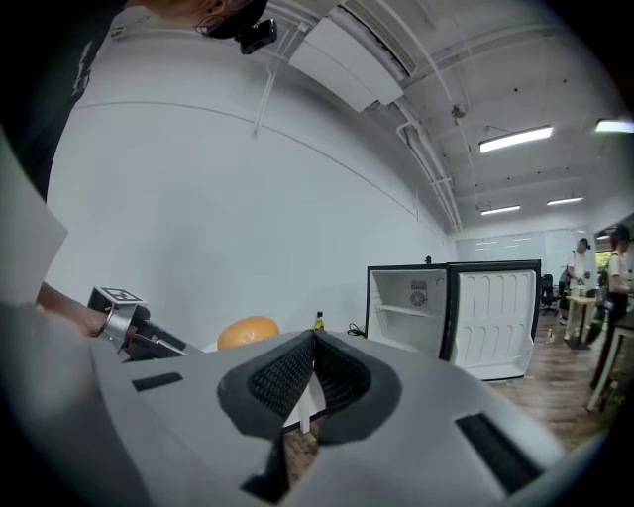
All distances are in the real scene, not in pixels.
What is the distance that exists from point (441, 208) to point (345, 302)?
12.811 feet

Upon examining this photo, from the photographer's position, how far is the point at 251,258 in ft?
2.24

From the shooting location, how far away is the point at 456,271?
389mm

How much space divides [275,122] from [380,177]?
4.031 feet

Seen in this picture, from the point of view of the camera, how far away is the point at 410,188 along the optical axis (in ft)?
6.83

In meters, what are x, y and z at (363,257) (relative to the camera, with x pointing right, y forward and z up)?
(0.371, 1.178, -0.031)

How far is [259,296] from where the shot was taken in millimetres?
687

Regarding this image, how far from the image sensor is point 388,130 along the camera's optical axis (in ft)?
5.71

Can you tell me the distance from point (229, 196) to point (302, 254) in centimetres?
49.2

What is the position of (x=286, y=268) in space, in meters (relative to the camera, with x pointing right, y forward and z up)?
(-0.162, 0.787, -0.079)

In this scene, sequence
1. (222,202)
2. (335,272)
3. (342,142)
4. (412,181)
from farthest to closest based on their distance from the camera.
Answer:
(412,181)
(342,142)
(335,272)
(222,202)

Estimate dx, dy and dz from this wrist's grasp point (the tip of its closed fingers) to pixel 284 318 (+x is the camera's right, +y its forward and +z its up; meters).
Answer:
(-0.166, 0.648, -0.291)

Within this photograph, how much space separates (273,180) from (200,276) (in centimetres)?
61.7

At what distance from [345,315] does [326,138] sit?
4.595 feet

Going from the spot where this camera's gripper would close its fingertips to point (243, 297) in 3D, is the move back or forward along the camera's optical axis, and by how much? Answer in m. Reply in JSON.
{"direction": "forward", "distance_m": 0.535}

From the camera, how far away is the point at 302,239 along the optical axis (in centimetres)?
86.1

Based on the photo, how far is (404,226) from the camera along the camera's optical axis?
177.1cm

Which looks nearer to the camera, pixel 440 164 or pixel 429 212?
pixel 440 164

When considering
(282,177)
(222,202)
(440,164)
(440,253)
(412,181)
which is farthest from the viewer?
(440,253)

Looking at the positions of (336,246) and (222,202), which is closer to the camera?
(222,202)

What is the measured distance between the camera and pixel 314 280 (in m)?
0.88

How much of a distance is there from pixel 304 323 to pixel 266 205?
690 mm

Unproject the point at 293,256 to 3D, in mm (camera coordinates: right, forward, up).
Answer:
(-129, 816, -16)

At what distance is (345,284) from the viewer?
1.03 meters

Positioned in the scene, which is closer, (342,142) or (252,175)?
(252,175)

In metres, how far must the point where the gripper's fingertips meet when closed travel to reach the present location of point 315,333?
0.009

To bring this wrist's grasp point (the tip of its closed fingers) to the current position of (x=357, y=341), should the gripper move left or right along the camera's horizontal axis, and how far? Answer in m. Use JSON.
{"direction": "right", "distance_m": 0.034}
